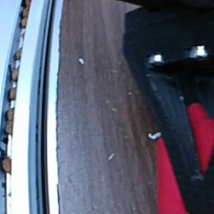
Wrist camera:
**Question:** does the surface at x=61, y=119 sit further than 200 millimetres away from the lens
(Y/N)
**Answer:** N

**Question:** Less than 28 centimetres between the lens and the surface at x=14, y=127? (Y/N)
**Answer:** Y

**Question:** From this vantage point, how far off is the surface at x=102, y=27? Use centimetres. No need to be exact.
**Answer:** Approx. 19 centimetres

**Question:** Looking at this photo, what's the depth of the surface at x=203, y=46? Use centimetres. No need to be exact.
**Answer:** Approx. 9 centimetres

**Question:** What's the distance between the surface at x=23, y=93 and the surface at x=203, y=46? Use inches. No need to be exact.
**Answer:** Approx. 4 inches

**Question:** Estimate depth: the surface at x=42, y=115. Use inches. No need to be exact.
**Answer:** Approx. 6 inches

